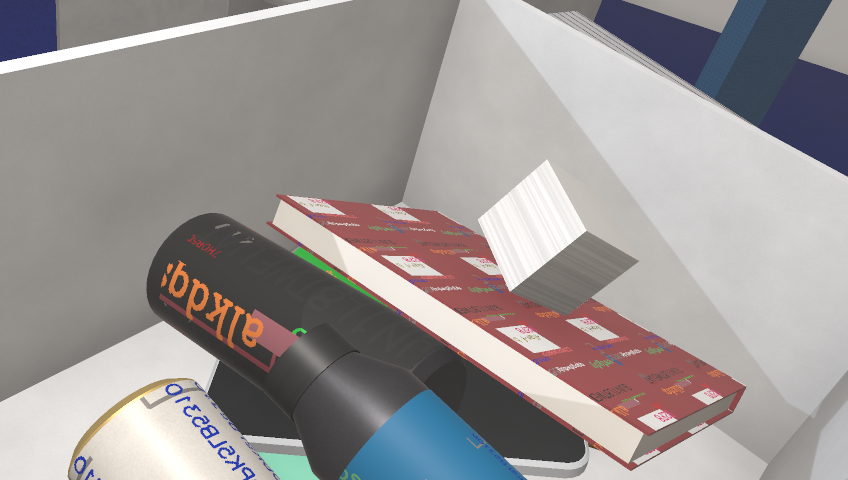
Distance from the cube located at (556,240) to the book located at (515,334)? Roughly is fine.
41 millimetres
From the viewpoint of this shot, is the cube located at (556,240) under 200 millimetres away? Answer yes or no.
no
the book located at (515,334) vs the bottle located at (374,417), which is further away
the book
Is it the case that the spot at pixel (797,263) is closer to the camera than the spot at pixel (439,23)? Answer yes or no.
yes
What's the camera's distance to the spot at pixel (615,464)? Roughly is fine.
432 millimetres
